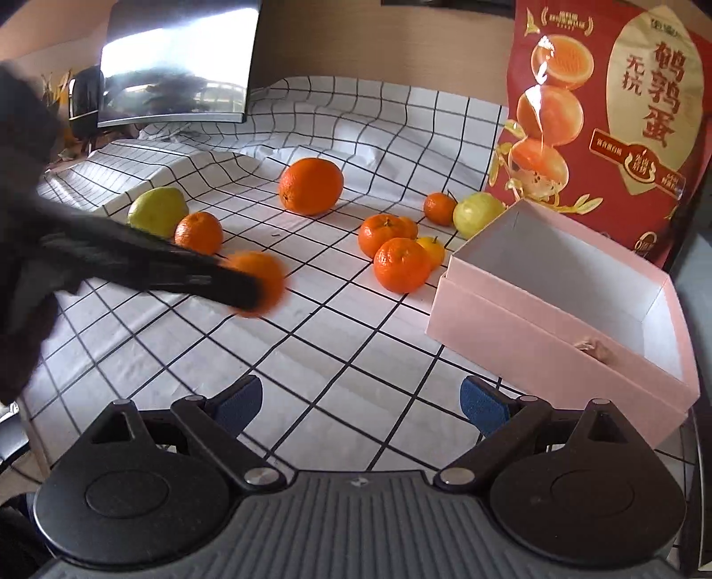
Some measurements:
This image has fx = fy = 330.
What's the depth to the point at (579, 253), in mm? 300 millimeters
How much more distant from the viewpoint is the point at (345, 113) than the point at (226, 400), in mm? 368 millimeters
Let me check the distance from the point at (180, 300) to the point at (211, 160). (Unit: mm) 317 millimeters
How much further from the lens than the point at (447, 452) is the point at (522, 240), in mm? 165 millimeters
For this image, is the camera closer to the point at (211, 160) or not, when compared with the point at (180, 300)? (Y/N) N
